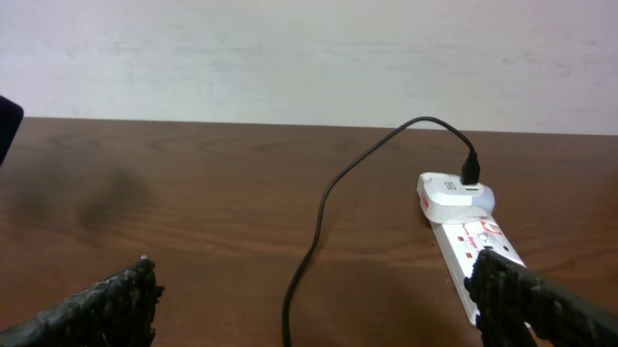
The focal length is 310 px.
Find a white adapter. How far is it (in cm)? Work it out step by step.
Pixel: (458, 203)
Endpoints: (441, 252), (499, 227)
Size in pixels = √((499 - 441)² + (252 - 227)²) = 63 px
Real size ≈ 6.8 cm
Depth = focal length × real size / size in pixels = 310 × 6.8 / 63 = 33.5 cm
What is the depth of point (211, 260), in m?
0.32
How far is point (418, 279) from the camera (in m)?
0.30
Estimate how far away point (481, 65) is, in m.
0.51
